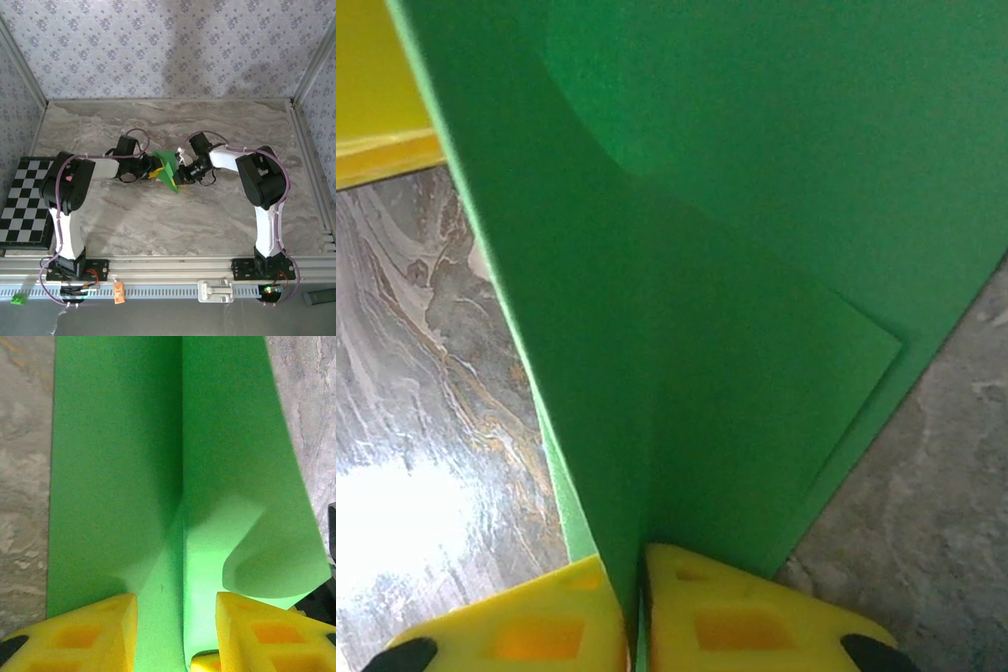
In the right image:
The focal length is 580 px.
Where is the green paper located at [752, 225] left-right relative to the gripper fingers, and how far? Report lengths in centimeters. From here, 1.3cm to the right.
